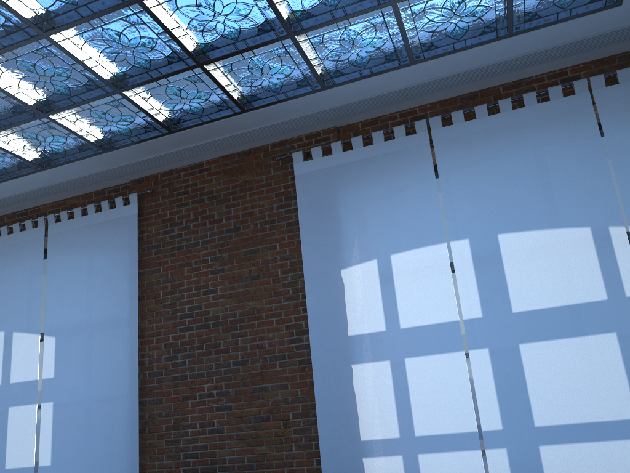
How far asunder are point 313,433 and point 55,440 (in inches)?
109

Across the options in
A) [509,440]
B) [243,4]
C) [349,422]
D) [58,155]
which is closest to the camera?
[243,4]

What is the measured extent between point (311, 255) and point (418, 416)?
169 centimetres

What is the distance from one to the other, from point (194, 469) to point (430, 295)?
2.69 meters

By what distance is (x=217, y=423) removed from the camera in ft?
16.6

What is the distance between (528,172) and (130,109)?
11.3ft

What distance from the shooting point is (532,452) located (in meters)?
4.07

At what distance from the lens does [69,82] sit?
4323 millimetres

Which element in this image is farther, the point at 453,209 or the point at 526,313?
the point at 453,209

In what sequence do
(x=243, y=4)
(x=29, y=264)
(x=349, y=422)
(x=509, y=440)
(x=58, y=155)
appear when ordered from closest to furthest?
(x=243, y=4) < (x=509, y=440) < (x=349, y=422) < (x=58, y=155) < (x=29, y=264)

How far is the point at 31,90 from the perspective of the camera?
4.37 m

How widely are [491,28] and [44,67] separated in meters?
3.41

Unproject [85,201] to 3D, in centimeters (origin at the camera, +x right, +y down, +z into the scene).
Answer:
(-264, -66, 627)

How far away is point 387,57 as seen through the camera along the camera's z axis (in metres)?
4.41

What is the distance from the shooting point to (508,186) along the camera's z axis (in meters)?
4.58

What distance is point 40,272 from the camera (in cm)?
612

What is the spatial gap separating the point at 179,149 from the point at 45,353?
2.63 metres

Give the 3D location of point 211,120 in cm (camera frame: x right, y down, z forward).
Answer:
(-96, -128, 505)

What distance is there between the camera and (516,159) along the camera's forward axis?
4609 millimetres

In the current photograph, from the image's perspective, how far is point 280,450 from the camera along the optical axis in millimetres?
4800

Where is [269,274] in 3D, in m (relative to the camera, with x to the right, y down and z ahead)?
(-0.43, 0.15, 5.23)

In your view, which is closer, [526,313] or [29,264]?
[526,313]
